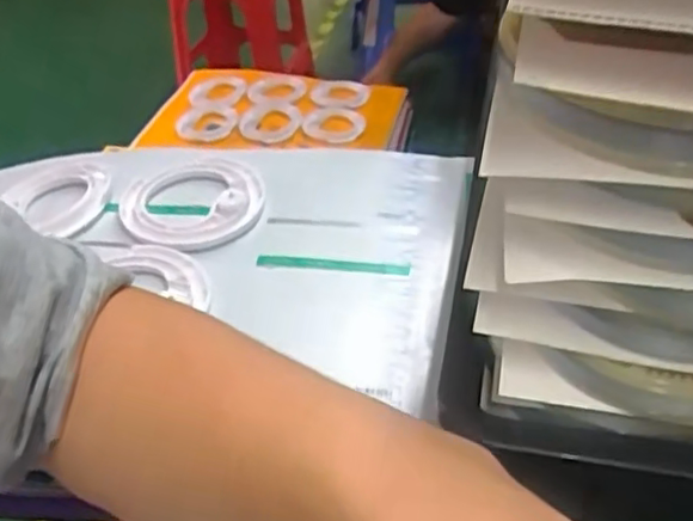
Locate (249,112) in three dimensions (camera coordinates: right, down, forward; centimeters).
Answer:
(-20.7, -31.4, 156.7)

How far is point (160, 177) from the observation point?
2.439 feet

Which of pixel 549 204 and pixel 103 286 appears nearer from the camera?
pixel 549 204

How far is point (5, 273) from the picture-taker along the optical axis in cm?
27.4

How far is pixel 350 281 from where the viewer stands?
644 mm

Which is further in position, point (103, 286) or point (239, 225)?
point (239, 225)

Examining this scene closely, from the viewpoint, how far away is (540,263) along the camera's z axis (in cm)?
25.3

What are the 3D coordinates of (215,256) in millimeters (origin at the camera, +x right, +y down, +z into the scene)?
(-117, -4, 658)

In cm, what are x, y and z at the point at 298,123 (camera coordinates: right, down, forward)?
(-10.3, -29.1, 156.4)

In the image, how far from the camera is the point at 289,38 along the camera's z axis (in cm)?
213.8

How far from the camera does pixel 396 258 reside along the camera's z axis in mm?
646

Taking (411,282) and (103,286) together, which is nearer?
(103,286)

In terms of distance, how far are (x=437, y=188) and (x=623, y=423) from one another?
0.453 m

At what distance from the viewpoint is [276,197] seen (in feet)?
2.345

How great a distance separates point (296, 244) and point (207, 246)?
0.263 ft

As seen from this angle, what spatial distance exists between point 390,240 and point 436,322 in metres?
0.092

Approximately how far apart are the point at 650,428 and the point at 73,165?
627 millimetres

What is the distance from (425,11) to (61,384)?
6.030 ft

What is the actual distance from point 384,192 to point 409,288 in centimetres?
12.8

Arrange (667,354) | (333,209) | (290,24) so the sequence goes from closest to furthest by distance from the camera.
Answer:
(667,354)
(333,209)
(290,24)

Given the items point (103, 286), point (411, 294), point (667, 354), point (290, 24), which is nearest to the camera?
point (667, 354)

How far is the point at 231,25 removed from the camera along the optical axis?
2.010 m

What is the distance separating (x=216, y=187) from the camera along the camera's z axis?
2.372 feet
